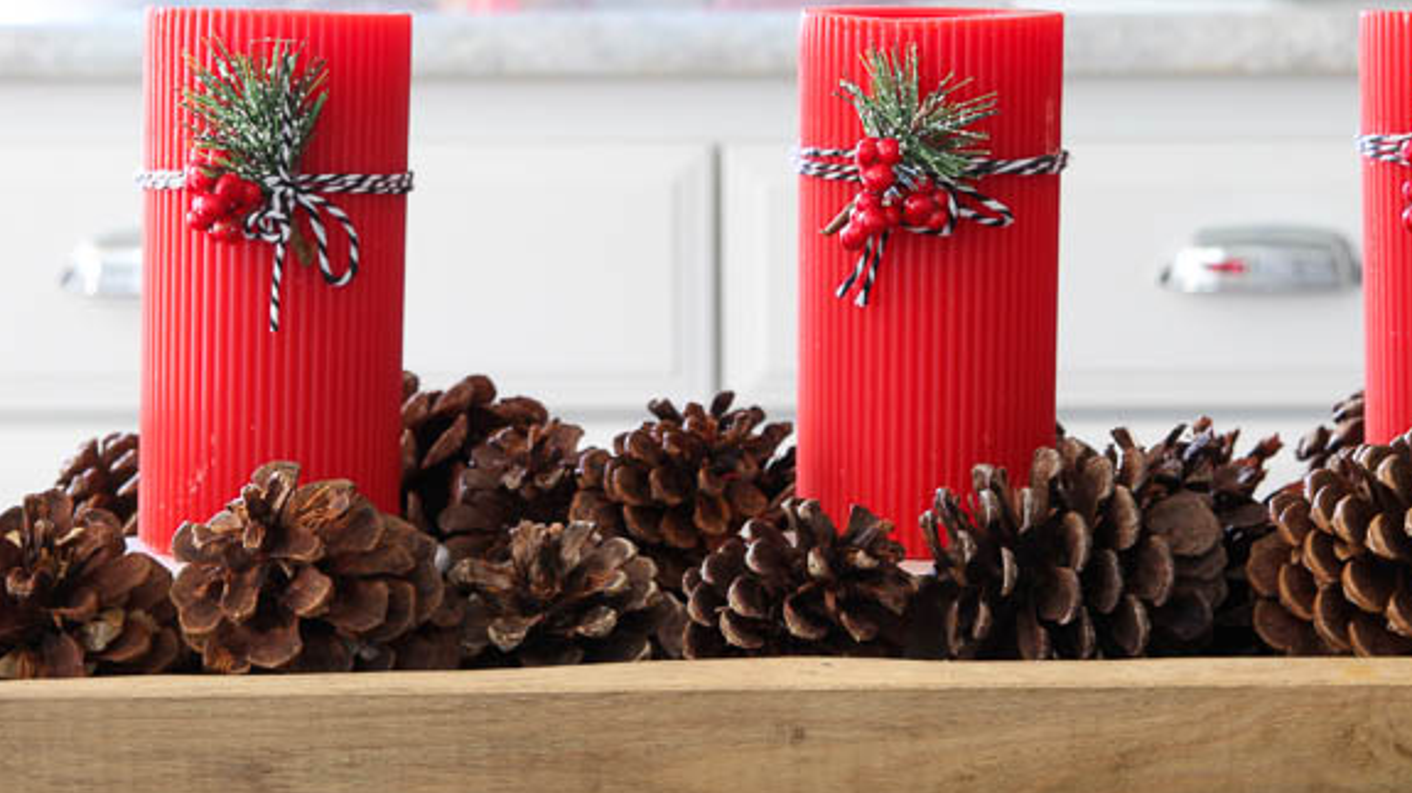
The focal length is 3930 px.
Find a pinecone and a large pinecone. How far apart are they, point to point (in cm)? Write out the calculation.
Pinecone: at (1066, 563), depth: about 106.6 cm
Large pinecone: at (1403, 553), depth: about 105.3 cm
Gap across the image: about 9.0 cm
Depth gap = 106.6 - 105.3 = 1.3 cm
Distance = sqrt(gap across the image^2 + depth gap^2) = sqrt(9.0^2 + 1.3^2) = 9.1 cm
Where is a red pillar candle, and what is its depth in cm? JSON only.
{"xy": [931, 290], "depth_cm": 110.2}
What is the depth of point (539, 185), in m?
1.97
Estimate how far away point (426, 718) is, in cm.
101.8
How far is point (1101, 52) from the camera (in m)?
1.94
